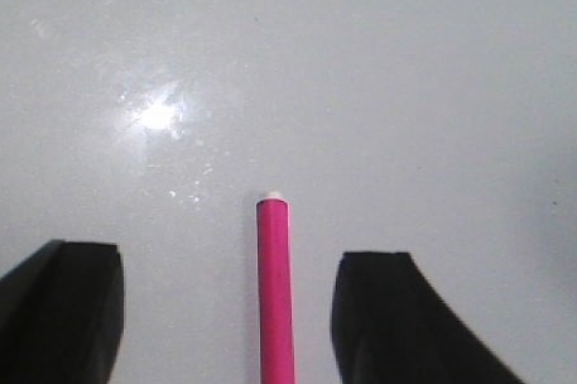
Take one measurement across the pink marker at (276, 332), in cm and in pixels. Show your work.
Physical size: about 1.5 cm
Edge pixels: (260, 333), (292, 332)
Size in pixels = sqrt((292 - 260)^2 + (333 - 332)^2) = 32 px
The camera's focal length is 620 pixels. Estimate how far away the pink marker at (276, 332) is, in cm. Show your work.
Depth = focal length * physical size / size in pixels = 620 * 1.5 / 32 = 29.1 cm
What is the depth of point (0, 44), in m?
0.360
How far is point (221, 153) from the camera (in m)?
0.333
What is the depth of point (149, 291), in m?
0.302
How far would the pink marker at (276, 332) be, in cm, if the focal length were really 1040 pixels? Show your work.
Depth = focal length * physical size / size in pixels = 1040 * 1.5 / 32 = 48.8 cm
